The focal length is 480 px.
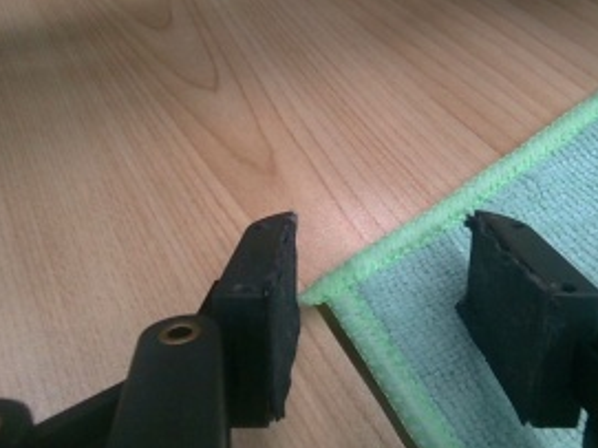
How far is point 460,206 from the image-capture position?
0.398 feet

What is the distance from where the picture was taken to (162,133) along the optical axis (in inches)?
5.81

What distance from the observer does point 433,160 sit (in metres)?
0.130

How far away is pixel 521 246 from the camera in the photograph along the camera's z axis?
0.078m

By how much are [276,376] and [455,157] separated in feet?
0.274

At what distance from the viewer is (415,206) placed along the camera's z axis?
12.3 cm

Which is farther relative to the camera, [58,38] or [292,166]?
[58,38]

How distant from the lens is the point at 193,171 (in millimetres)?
138

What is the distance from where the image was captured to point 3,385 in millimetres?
112

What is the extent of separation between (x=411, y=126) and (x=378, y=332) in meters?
0.063

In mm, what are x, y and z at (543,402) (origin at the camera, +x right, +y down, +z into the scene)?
(37, 27, 69)

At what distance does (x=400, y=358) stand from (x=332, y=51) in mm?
104

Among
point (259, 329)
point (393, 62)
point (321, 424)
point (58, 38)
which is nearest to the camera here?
point (259, 329)

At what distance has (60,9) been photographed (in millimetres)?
188

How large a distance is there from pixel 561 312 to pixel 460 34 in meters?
0.121

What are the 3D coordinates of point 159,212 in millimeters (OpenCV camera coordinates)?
(-37, -3, 132)

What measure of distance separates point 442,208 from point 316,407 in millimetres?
58

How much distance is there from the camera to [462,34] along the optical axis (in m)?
0.157

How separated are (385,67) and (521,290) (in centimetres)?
10.1

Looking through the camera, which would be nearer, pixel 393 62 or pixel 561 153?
pixel 561 153

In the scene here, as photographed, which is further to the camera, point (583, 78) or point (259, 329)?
point (583, 78)

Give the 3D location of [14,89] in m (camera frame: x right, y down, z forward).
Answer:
(-0.093, -0.044, 0.166)

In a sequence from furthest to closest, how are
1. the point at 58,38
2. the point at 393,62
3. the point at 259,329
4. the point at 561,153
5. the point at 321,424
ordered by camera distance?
1. the point at 58,38
2. the point at 393,62
3. the point at 561,153
4. the point at 321,424
5. the point at 259,329
